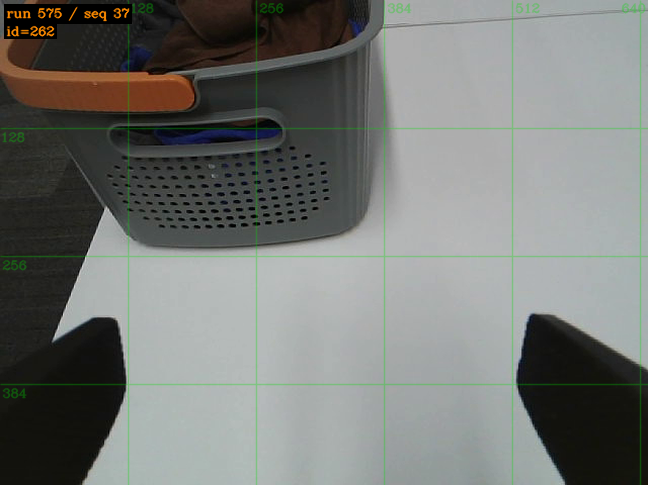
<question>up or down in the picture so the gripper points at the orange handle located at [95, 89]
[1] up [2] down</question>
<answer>[1]</answer>
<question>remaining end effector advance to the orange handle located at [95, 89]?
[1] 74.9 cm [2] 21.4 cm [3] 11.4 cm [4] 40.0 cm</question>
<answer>[2]</answer>
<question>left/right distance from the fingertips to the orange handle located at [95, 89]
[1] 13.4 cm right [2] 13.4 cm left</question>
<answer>[2]</answer>
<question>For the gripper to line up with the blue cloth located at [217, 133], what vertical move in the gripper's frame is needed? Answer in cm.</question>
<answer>0.4 cm up.</answer>
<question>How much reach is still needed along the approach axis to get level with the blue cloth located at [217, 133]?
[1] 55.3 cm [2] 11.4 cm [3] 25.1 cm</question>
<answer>[3]</answer>
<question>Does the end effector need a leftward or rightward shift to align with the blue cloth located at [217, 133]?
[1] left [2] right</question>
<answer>[1]</answer>
